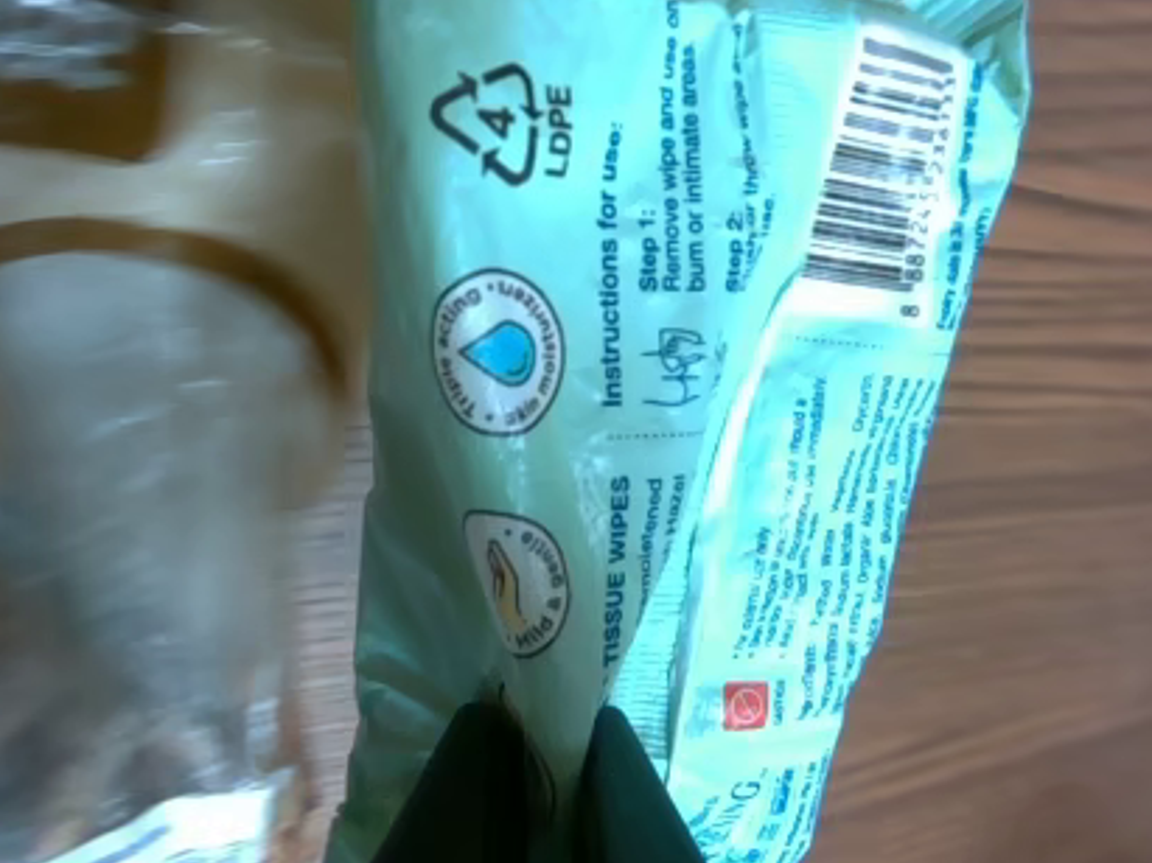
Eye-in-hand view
Pulling the barcode near [875, 219] to centre it in the picture: is the leading edge its left or right side?
left
Would a coin placed midway between the green wipes pack near [696, 133] and the barcode near [875, 219] be on the left of the barcode near [875, 219] in the photo?
yes
